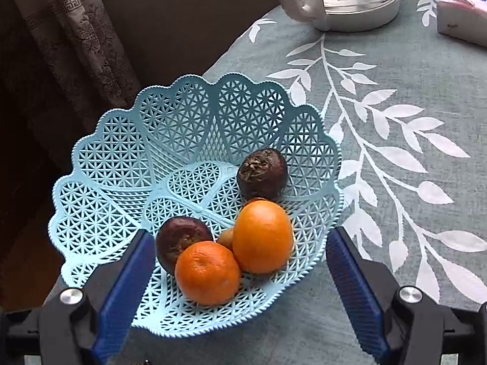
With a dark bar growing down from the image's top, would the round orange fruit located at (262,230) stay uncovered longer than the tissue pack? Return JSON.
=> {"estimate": "yes"}
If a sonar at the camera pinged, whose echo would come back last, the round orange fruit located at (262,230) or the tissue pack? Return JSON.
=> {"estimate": "the tissue pack"}
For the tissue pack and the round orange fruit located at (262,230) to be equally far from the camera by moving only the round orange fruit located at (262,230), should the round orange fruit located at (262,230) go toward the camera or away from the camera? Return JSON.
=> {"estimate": "away from the camera"}
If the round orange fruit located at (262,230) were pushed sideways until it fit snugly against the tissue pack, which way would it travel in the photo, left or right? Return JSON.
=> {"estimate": "right"}
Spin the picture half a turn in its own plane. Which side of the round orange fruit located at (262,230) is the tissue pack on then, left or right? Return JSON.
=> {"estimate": "left"}
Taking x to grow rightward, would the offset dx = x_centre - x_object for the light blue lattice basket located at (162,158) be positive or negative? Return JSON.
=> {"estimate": "positive"}
